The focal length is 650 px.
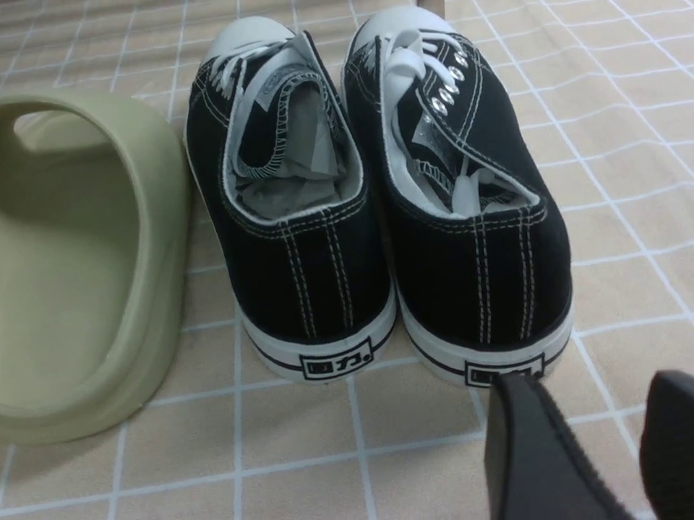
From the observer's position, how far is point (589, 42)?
0.459 metres

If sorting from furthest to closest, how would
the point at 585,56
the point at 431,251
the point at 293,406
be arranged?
1. the point at 585,56
2. the point at 293,406
3. the point at 431,251

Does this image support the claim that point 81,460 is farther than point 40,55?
No

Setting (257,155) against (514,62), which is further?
(514,62)

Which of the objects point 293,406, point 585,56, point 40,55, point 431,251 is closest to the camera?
point 431,251

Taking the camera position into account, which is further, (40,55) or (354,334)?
(40,55)

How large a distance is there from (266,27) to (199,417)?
0.643 feet

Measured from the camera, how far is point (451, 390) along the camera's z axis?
276 millimetres

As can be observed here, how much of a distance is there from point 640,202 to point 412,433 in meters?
0.175

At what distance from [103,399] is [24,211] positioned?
13.7 cm

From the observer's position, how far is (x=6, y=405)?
0.871 ft

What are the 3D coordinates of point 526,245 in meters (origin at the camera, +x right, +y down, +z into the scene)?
(0.061, -0.005, 0.227)

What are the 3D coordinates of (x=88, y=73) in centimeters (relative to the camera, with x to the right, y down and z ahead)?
(-21.2, -15.3, 53.0)

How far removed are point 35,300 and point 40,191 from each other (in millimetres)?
79

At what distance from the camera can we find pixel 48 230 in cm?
34.9

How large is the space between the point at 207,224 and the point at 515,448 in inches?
11.95

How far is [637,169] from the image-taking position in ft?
1.181

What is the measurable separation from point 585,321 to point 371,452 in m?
0.111

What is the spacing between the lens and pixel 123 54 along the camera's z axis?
545mm

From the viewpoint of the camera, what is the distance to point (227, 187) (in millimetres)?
262

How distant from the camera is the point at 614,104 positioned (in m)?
0.405

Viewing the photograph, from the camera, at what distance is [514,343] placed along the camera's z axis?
0.247 metres

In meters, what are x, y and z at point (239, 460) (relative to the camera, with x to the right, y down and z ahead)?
(-0.044, 0.082, 0.265)
